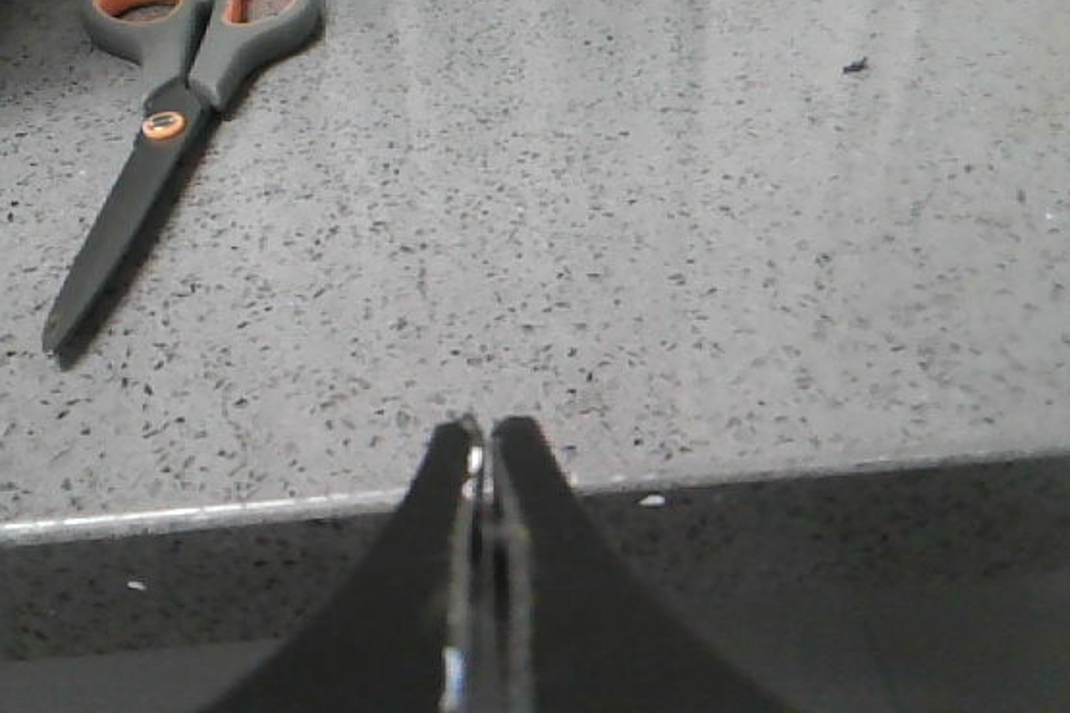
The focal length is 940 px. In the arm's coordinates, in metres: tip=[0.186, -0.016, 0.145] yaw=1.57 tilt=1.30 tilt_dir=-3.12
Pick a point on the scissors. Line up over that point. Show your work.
Scissors: at (168, 51)
Where the gripper would land: (513, 653)
Error right in the picture ≈ -0.094 m
Error up in the picture ≈ 0.185 m
Picture right, in the arm's axes = (cos(yaw), sin(yaw)) = (cos(1.57), sin(1.57)) = (0.001, 1.000)
Picture up, in the arm's axes = (-sin(yaw), cos(yaw)) = (-1.000, 0.001)
Move = error right * picture right + error up * picture up = -0.094 * (0.001, 1.000) + 0.185 * (-1.000, 0.001) = (-0.185, -0.094) m
Target = tip + move = (0.186, -0.016) + (-0.185, -0.094) = (0.001, -0.110) m
Length of the move = sqrt((-0.185)^2 + (-0.094)^2) = 0.208 m
Lined up before moving (within 0.02 m)? 0.208 >= 0.02, so no
